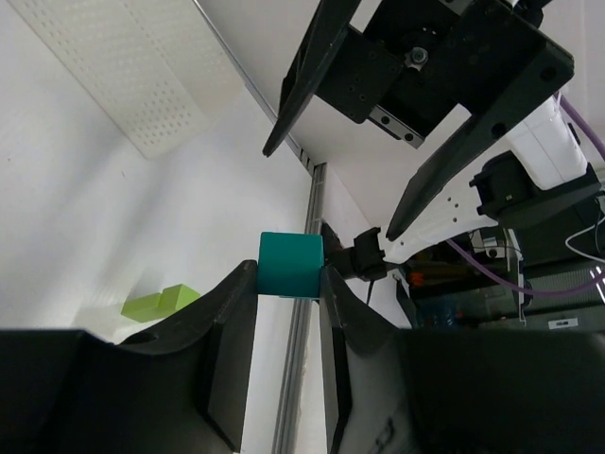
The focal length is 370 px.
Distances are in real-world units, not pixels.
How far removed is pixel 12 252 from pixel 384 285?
0.889 meters

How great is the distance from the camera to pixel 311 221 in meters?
0.778

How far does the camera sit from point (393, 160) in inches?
35.04

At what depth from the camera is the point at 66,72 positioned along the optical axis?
0.373 metres

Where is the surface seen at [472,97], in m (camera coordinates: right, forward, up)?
(0.099, 0.215, 0.077)

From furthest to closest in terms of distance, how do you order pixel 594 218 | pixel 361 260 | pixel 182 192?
pixel 594 218, pixel 361 260, pixel 182 192

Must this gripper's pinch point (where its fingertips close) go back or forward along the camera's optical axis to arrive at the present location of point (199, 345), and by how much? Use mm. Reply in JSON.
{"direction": "back", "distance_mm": 81}

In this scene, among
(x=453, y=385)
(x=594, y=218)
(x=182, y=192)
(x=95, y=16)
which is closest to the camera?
(x=453, y=385)

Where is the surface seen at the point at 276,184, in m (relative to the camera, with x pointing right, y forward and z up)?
(-0.048, 0.689, 0.084)

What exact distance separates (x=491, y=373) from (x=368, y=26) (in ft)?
0.762

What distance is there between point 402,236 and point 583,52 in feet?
1.430

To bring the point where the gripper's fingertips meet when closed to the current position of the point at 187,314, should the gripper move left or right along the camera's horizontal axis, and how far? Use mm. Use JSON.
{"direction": "left", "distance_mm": 22}

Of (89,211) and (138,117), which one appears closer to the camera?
(89,211)

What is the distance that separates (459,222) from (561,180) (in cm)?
14.1

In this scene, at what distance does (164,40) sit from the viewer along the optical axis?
459 millimetres

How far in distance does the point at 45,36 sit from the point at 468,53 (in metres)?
0.382

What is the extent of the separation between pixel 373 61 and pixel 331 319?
0.601 feet

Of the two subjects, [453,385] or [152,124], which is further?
[152,124]

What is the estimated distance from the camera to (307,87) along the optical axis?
7.55 inches

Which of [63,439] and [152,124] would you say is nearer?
[63,439]

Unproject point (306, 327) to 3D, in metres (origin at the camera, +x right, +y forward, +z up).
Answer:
(0.007, 0.624, -0.164)

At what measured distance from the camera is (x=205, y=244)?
0.481 m

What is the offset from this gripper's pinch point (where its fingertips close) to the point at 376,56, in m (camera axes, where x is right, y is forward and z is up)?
(0.050, 0.070, 0.120)

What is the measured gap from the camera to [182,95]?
1.216 ft

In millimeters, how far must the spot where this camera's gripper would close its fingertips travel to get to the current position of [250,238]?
425

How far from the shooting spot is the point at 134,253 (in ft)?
1.263

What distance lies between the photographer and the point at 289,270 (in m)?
0.144
